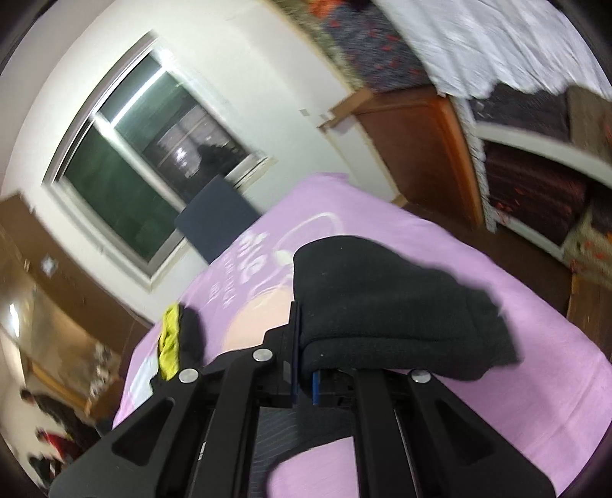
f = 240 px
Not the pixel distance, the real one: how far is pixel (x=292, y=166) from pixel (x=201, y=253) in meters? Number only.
0.669

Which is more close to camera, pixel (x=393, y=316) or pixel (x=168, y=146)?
pixel (x=393, y=316)

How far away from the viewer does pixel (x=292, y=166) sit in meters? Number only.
1.182

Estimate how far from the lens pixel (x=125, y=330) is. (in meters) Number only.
1.086

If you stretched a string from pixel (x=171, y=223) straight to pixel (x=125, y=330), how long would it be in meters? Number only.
0.749

